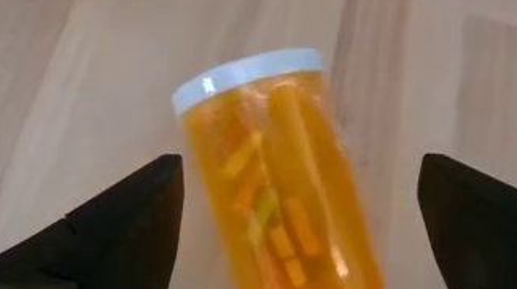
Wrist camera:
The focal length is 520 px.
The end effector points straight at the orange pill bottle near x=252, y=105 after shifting 1.0 centimetres to the left and 0.8 centimetres up.
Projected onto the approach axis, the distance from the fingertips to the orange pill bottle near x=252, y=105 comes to 2.6 centimetres.
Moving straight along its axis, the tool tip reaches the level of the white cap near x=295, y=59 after 3.0 centimetres.
